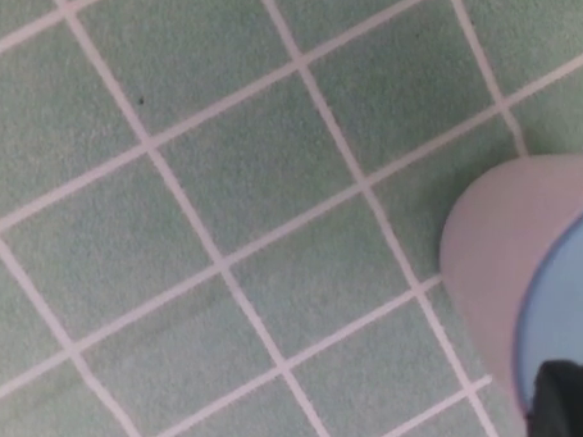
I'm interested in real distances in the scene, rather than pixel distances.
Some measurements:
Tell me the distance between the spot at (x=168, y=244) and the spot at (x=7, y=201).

About 5 centimeters.

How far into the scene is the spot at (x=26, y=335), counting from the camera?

That's 24 centimeters.

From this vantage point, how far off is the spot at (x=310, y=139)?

Roughly 23 centimeters.

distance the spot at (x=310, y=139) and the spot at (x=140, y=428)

Just about 10 centimeters.

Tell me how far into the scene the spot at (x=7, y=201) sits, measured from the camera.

Roughly 23 centimeters.

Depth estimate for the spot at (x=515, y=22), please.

Somewhere near 23 centimeters.

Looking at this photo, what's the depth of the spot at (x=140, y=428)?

That's 24 centimeters.

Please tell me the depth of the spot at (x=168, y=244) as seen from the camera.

About 23 centimeters.

